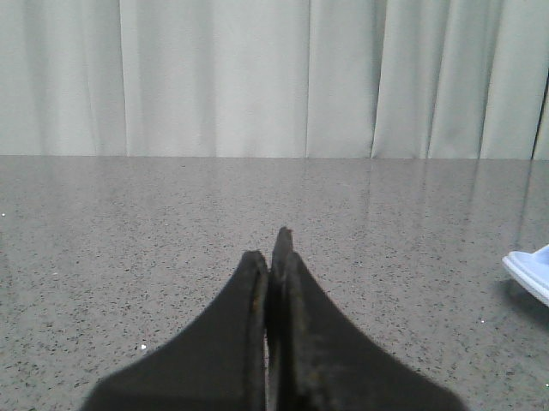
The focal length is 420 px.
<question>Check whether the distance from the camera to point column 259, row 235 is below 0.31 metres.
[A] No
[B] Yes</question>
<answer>[A] No</answer>
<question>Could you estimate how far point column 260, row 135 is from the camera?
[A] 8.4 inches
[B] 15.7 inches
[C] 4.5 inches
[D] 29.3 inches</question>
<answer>[D] 29.3 inches</answer>
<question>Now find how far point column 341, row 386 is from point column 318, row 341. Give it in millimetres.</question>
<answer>14 millimetres</answer>
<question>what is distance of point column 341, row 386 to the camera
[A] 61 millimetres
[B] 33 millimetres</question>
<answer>[A] 61 millimetres</answer>
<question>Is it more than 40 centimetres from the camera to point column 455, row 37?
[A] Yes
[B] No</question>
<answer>[A] Yes</answer>
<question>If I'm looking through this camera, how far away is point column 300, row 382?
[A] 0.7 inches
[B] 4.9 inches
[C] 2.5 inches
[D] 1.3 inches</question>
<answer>[C] 2.5 inches</answer>
